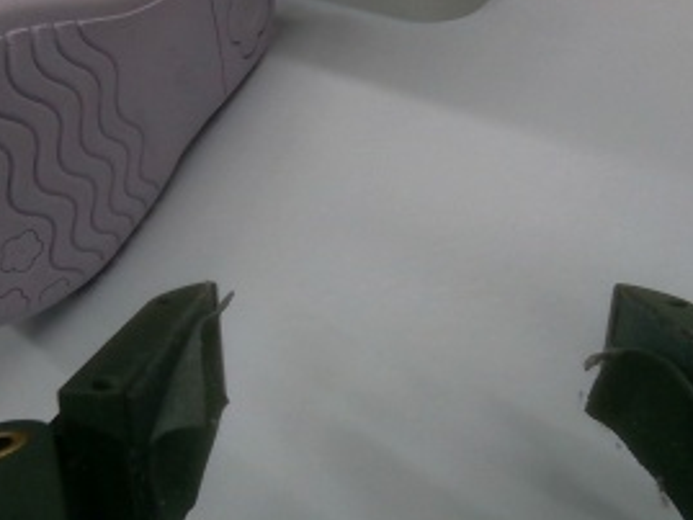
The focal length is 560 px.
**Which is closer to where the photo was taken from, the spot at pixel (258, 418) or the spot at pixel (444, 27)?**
The spot at pixel (258, 418)

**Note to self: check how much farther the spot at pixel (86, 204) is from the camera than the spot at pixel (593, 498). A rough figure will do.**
0.04 m

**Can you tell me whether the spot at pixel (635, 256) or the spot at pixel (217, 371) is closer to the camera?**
The spot at pixel (217, 371)

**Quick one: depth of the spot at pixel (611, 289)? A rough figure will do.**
0.15 m

